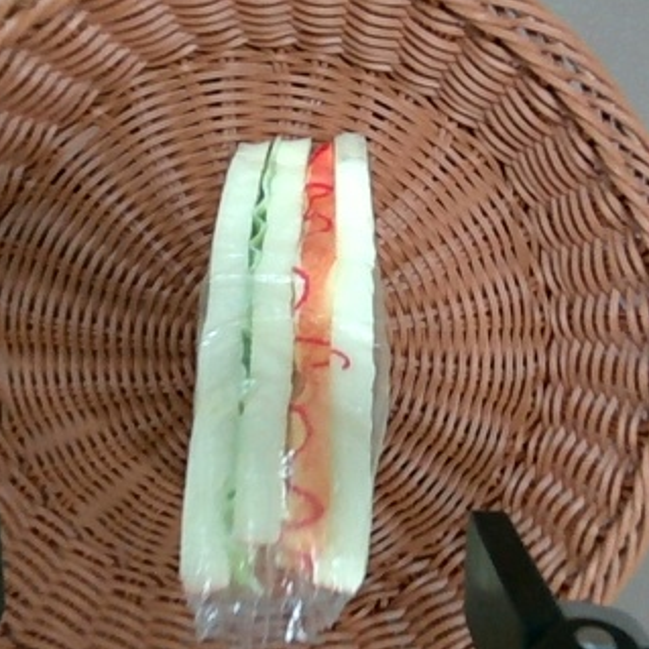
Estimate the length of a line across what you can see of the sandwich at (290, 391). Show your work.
Actual size ≈ 15.7 cm
Endpoints: (266, 648), (314, 144)
Size in the image = √((314 − 266)² + (648 − 144)²) = 506 px
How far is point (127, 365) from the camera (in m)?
0.305
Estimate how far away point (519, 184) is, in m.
0.294
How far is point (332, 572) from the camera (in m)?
0.194
